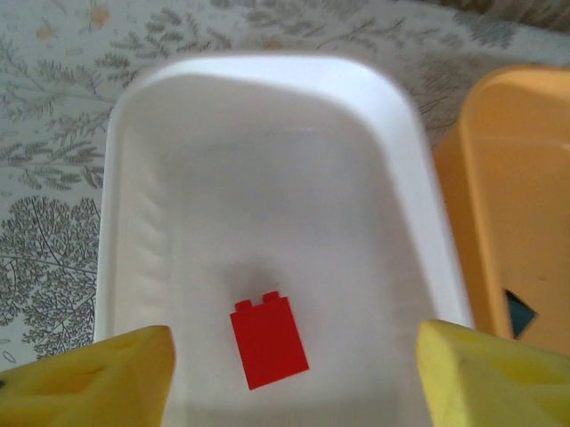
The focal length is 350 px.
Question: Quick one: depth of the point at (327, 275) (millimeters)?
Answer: Around 221 mm.

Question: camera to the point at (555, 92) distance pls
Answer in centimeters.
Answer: Around 22.6 cm.

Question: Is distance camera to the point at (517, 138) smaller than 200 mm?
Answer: No.

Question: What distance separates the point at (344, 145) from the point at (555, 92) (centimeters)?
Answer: Around 14.1 cm.

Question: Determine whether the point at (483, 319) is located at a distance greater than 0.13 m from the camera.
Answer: Yes.

